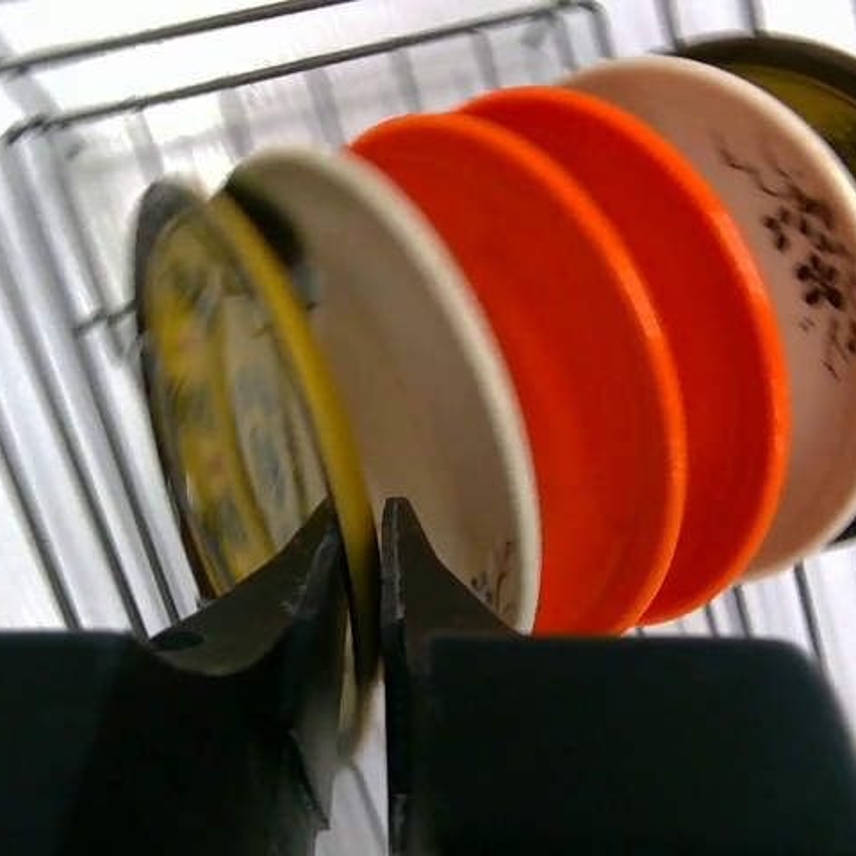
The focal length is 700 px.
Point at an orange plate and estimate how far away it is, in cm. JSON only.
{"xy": [550, 271], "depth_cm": 15.0}
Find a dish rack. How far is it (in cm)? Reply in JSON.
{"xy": [15, 195], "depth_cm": 23.3}
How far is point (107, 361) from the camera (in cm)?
24.2
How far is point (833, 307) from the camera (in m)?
0.152
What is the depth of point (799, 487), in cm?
16.8
